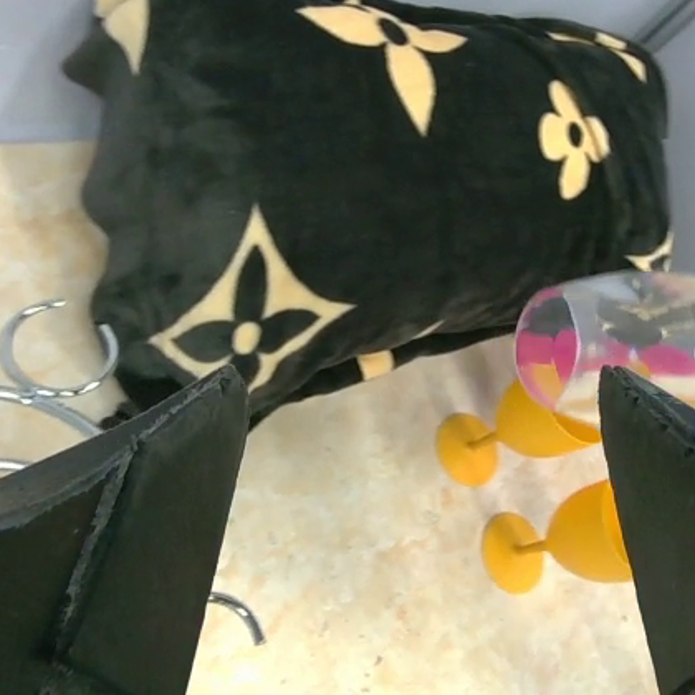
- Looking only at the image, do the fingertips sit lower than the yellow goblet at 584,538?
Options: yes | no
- no
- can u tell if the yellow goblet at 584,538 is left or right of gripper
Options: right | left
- right
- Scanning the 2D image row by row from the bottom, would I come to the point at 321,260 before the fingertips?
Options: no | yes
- no
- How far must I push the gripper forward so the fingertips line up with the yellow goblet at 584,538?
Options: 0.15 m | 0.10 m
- 0.10 m
